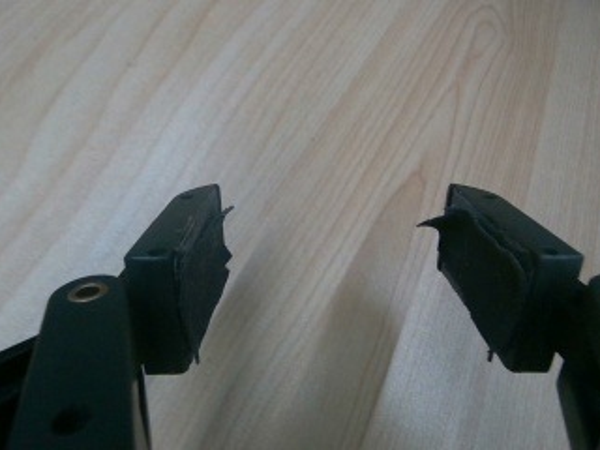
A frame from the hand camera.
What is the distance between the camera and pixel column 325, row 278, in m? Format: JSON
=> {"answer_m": 0.121}
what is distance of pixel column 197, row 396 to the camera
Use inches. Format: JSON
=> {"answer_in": 4.0}
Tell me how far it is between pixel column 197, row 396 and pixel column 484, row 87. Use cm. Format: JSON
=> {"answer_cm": 16.1}
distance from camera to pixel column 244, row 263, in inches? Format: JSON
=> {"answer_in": 4.7}
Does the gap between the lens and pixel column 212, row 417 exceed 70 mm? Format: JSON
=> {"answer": true}
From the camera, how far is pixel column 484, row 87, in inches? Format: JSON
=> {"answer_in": 6.8}
